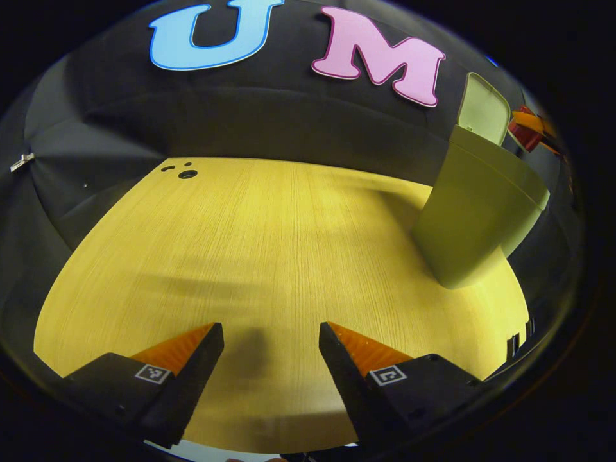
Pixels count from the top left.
Query: The surface at x=246, y=164 or the surface at x=307, y=385, farther from camera?
A) the surface at x=307, y=385
B) the surface at x=246, y=164
Result: B
Query: which one closer to camera, the surface at x=330, y=140 or the surface at x=235, y=335?
A) the surface at x=330, y=140
B) the surface at x=235, y=335
Result: B
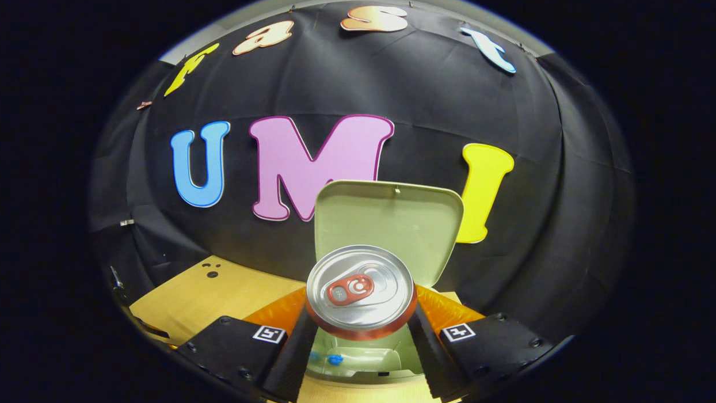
Query: The surface at x=328, y=98 or the pop can located at x=360, y=291, farther from camera?
A) the surface at x=328, y=98
B) the pop can located at x=360, y=291
Result: A
Query: which one closer to camera, the surface at x=463, y=198 or the surface at x=501, y=289?
A) the surface at x=501, y=289
B) the surface at x=463, y=198
Result: B
